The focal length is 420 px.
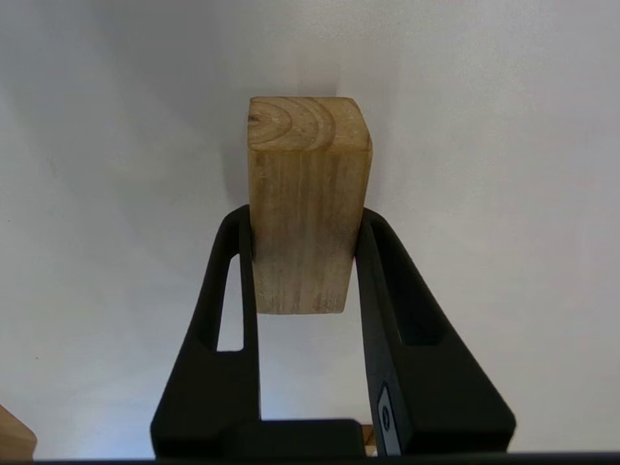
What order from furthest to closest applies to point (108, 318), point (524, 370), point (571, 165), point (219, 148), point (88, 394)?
point (524, 370) → point (88, 394) → point (108, 318) → point (571, 165) → point (219, 148)

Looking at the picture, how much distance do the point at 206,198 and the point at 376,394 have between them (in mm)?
92

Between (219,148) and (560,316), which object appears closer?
(219,148)

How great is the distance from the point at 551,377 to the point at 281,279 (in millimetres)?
248

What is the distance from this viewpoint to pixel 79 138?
4.89 inches

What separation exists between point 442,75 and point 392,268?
2.58 inches

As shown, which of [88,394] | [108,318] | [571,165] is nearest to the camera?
[571,165]

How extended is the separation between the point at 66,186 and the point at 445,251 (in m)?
0.151

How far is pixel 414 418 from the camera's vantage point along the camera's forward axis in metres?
0.065

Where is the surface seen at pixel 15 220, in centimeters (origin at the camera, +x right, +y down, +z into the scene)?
(-10.6, -0.4, 14.1)

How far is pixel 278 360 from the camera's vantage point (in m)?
0.224

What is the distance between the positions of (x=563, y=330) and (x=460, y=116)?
0.166 meters

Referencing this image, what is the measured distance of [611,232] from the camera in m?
0.190

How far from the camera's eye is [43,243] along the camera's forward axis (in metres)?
0.149

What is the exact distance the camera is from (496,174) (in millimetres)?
159

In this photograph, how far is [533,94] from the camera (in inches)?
5.45

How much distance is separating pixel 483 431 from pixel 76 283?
6.33 inches

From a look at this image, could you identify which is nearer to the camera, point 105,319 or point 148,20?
point 148,20

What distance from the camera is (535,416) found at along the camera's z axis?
0.327 metres

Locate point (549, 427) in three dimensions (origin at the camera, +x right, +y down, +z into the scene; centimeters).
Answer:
(19.2, 15.8, 34.8)

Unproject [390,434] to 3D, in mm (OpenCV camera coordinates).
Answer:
(14, 36, 74)

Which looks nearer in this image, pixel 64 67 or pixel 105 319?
pixel 64 67

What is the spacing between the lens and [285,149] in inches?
3.65
